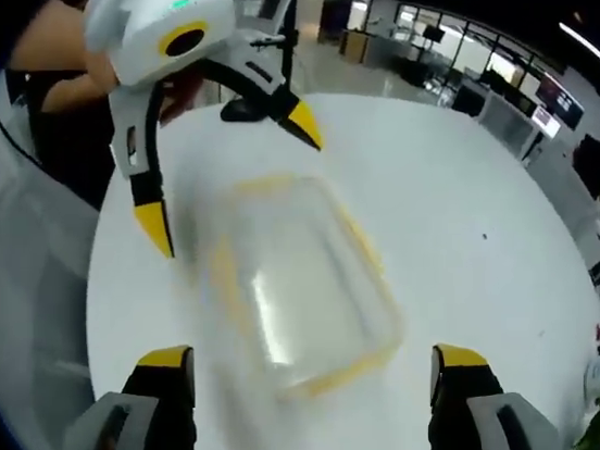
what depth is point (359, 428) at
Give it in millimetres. 141 millimetres
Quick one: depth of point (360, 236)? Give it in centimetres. 27.2 centimetres
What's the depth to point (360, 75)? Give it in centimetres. 315.8 centimetres
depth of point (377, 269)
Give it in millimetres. 246 millimetres
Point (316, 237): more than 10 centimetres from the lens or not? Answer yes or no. Yes
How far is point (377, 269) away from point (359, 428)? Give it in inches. 6.8 inches
